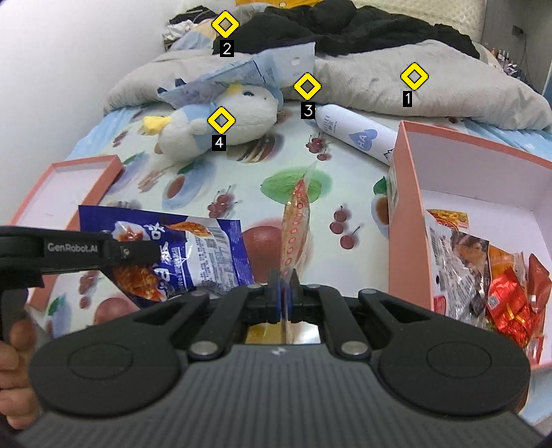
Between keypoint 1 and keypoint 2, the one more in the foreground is keypoint 1.
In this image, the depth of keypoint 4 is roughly 41.3 centimetres.
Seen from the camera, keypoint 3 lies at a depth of 51.7 centimetres.
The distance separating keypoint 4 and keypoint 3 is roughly 22.8 centimetres.
